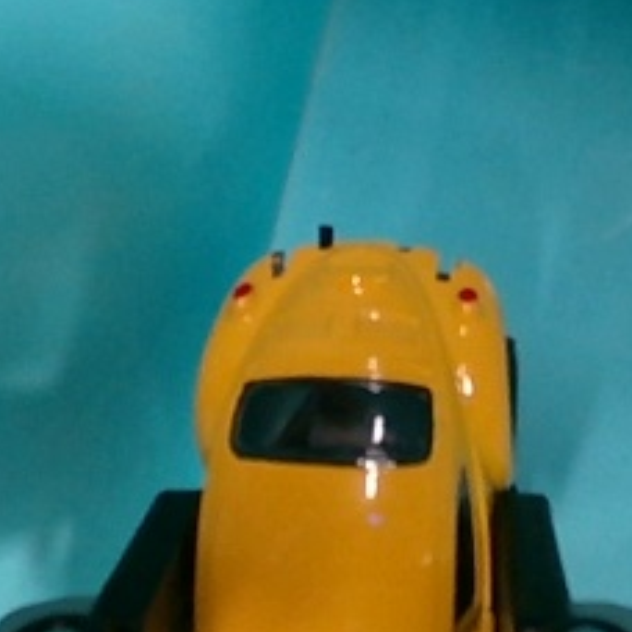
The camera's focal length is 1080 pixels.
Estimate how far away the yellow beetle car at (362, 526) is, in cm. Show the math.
Real size ~ 3.5 cm
Edge pixels: (201, 524), (489, 528)
Apparent size = sqrt((489 - 201)**2 + (528 - 524)**2) = 288 px
Distance = focal length * real size / apparent size = 1080 * 3.5 / 288 = 13.1 cm
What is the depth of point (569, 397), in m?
0.183
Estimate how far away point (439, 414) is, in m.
0.133
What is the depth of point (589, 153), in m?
0.181
